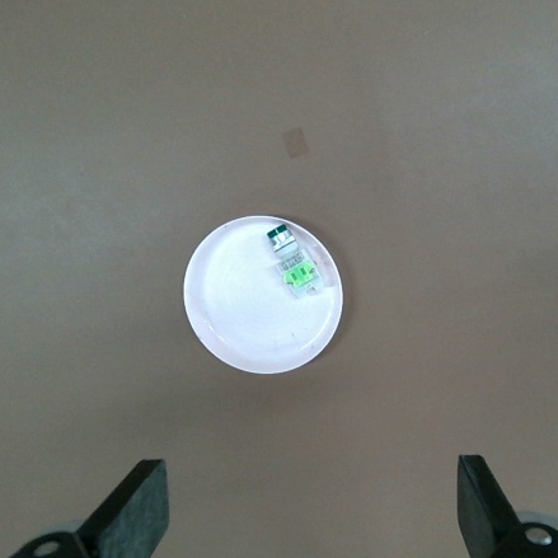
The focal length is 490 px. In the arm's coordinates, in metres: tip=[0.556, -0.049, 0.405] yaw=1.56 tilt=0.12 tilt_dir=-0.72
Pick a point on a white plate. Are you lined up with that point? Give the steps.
White plate: at (248, 319)
Where the gripper would land: (365, 272)
Gap right in the image ~ -0.139 m
Gap up in the image ~ -0.056 m
Image right, in the arm's axes = (cos(yaw), sin(yaw)) = (cos(1.56), sin(1.56)) = (0.011, 1.000)
Image up, in the arm's axes = (-sin(yaw), cos(yaw)) = (-1.000, 0.011)
Move = gap right * image right + gap up * image up = -0.139 * (0.011, 1.000) + (-0.056) * (-1.000, 0.011) = (0.054, -0.140) m
Target = tip + move = (0.556, -0.049) + (0.054, -0.140) = (0.610, -0.189) m
Distance to move = sqrt(0.054**2 + (-0.140)**2) = 0.150 m
Lined up (within 0.02 m)? 0.150 >= 0.02, so no
